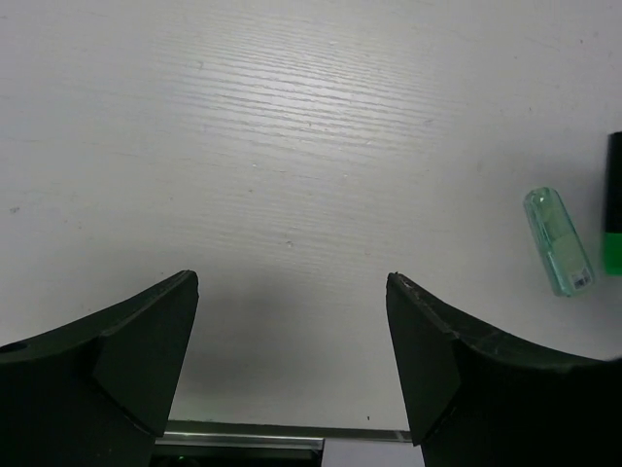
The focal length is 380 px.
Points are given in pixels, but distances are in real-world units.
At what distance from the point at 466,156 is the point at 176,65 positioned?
0.653 feet

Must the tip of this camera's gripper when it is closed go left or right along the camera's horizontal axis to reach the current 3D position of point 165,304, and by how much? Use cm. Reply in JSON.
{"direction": "left", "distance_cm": 3.7}

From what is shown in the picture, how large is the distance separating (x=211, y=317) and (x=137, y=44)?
0.177 metres

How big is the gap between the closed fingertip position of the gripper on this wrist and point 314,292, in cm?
11.7

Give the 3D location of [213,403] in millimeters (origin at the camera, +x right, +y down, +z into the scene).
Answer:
(-63, 117, 267)

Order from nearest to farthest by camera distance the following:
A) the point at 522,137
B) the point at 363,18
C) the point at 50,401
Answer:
the point at 50,401
the point at 363,18
the point at 522,137

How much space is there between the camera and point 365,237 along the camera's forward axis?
0.262 m

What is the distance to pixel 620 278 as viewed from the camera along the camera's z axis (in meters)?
0.292

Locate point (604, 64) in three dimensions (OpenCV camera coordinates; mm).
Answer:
(211, -121, 265)

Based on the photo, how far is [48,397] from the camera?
0.213 ft

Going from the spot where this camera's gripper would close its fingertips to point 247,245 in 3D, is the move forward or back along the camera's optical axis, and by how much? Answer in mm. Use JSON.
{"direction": "forward", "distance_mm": 103}

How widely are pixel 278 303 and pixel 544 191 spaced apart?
203 millimetres

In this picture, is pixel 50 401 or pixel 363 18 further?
pixel 363 18

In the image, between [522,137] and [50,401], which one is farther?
[522,137]

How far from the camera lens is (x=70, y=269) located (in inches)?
9.50

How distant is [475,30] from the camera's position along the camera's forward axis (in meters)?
0.250

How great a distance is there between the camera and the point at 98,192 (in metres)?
0.236

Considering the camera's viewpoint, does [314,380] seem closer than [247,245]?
No

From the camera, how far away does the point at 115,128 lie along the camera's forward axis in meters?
0.232

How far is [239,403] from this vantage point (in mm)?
269

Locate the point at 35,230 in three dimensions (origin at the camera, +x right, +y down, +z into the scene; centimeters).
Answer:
(-16.7, -0.4, 23.5)

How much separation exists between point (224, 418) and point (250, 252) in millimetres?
122

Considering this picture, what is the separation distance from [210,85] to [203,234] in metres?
0.094

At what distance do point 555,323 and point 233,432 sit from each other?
0.256 metres

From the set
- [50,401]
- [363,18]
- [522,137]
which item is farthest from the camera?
[522,137]

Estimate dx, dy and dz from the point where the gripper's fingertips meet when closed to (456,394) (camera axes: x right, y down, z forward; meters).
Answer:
(0.038, 0.016, -0.070)

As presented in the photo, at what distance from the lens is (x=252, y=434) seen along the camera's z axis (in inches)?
10.74
